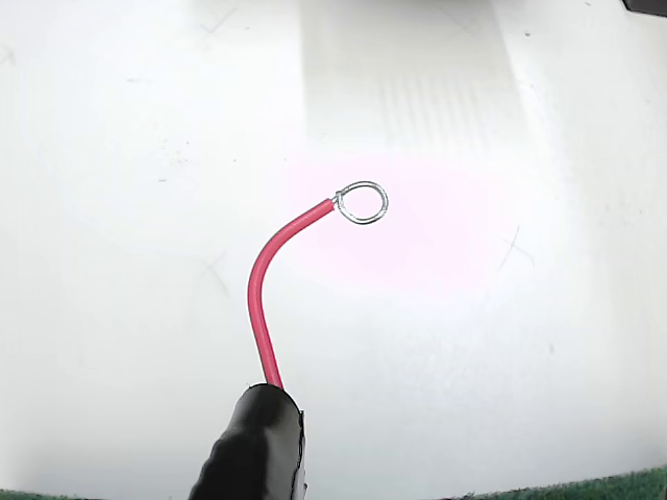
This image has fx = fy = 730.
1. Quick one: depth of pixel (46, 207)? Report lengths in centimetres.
~26.4 cm
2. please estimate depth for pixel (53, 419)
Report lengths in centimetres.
~22.8 cm
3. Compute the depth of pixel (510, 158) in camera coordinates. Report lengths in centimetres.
~27.6 cm
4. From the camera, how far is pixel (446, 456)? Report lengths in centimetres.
~22.9 cm
